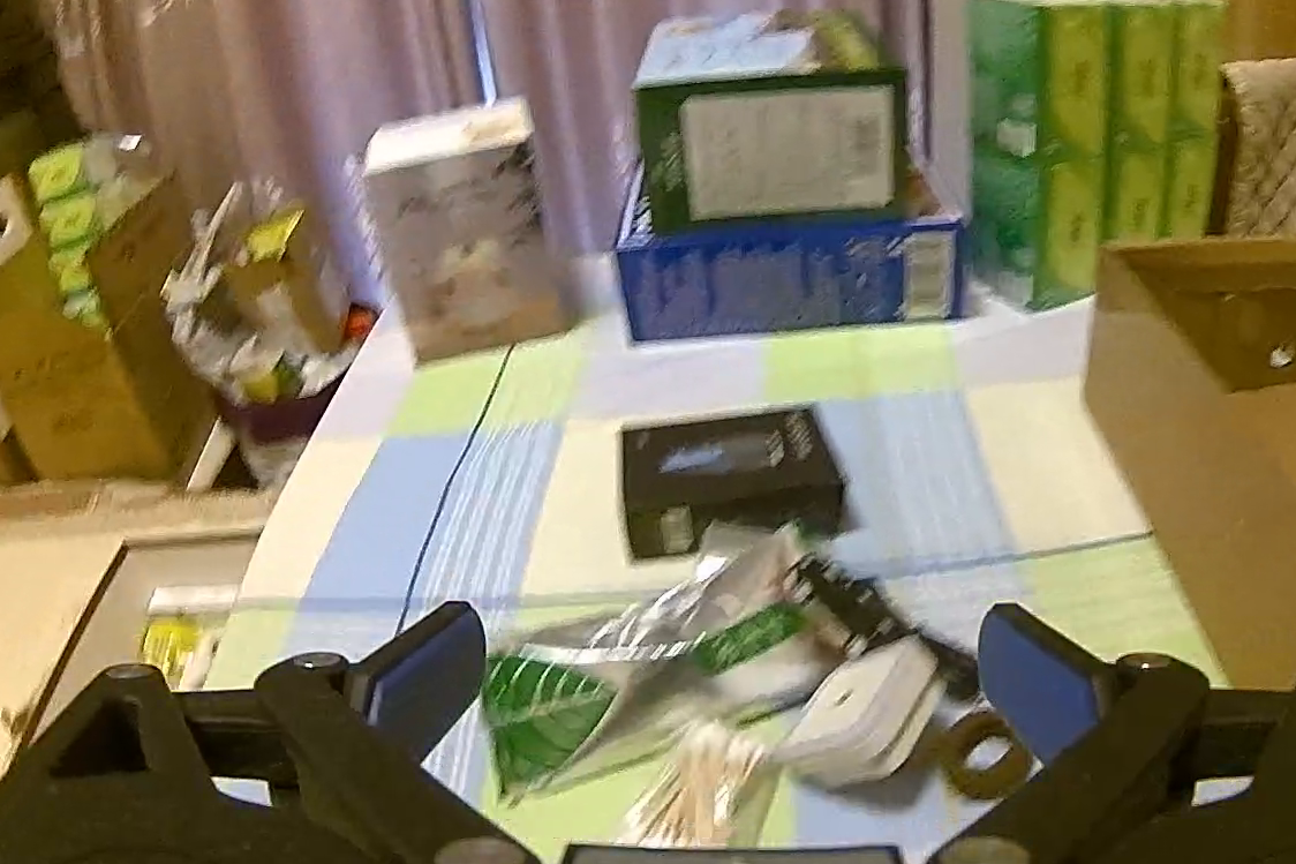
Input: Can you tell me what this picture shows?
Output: A two-jawed gripper reaches over a table with a patchwork cloth, where boxes, plastic packets and other small items are spread out in front of a mauve curtain.
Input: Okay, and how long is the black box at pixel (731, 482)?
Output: 12.7 cm
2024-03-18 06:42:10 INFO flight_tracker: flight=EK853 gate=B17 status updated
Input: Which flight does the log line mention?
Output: Flight EK853
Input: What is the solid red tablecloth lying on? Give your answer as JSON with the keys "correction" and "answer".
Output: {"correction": "The tablecloth is not solid red; it has a patchwork of blue, green, cream and white.", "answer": "a table"}
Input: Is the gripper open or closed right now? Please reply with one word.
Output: Open
